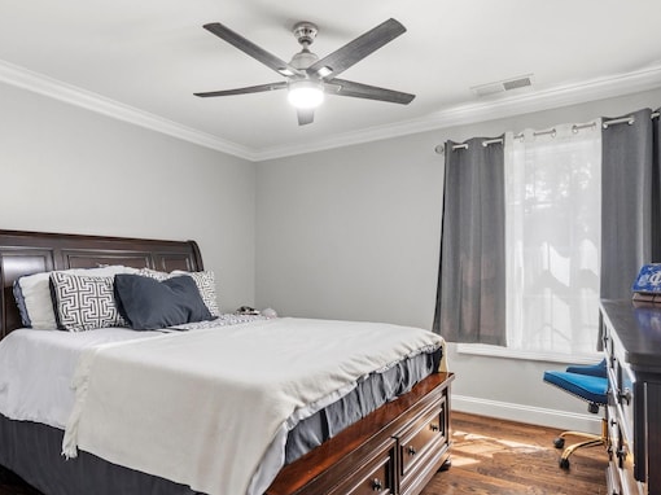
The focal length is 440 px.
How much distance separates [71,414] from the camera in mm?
1913

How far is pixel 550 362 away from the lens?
11.1ft

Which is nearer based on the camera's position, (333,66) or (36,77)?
(333,66)

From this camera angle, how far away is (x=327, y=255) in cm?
450

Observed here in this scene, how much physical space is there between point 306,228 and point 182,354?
9.30ft

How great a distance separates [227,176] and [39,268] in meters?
2.14

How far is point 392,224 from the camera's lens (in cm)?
412

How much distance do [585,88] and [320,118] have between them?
2.04 meters

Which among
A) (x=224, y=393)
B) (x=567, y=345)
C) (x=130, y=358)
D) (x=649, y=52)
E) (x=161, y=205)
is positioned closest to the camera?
(x=224, y=393)

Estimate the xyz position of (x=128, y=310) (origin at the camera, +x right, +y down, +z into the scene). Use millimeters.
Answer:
(-1259, 395, 2715)

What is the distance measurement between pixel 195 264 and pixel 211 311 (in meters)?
0.81

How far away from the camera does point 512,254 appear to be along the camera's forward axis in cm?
351

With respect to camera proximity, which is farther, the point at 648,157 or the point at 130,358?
the point at 648,157

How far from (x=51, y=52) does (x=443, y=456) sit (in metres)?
3.44

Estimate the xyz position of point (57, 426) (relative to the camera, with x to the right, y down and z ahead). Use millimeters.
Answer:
(-1289, 849, 2028)

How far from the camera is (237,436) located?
144cm

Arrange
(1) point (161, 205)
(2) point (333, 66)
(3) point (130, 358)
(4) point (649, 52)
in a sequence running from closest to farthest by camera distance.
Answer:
1. (3) point (130, 358)
2. (2) point (333, 66)
3. (4) point (649, 52)
4. (1) point (161, 205)

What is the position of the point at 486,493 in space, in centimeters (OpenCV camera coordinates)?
(87, 137, 239)

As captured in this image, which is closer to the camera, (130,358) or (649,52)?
(130,358)

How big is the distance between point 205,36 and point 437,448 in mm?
2727

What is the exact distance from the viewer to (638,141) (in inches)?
119

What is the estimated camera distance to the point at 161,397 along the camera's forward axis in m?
1.67

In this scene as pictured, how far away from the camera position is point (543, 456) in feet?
9.31
